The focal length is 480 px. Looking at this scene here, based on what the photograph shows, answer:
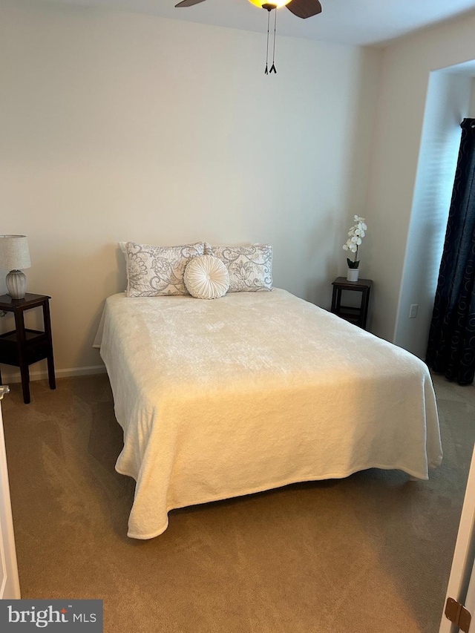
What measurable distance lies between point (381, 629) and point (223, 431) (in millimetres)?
889

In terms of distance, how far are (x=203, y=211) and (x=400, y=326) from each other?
183cm

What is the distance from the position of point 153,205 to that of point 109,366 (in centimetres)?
130

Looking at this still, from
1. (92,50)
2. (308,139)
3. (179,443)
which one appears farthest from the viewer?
(308,139)

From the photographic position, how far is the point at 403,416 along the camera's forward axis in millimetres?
2307

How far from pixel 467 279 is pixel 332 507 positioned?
2148 mm

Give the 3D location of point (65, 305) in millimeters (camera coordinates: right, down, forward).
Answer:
(-1279, -83, 3562)

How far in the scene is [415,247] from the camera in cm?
376

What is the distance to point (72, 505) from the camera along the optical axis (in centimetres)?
222

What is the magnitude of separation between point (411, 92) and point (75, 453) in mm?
3421

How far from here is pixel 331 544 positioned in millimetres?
2041

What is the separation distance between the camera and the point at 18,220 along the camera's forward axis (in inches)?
129

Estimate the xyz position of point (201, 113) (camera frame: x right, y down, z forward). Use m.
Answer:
(-0.27, -1.51, 3.56)

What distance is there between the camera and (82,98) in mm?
3268

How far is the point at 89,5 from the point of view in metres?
3.13

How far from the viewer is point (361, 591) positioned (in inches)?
71.3

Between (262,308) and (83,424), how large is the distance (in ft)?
4.42

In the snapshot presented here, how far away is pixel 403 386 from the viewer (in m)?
2.28

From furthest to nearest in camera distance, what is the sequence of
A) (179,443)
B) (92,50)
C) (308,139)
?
1. (308,139)
2. (92,50)
3. (179,443)

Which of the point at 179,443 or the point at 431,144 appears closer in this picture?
the point at 179,443

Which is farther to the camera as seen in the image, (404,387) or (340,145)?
(340,145)

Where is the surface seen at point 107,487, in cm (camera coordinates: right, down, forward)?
(-64, 84, 235)
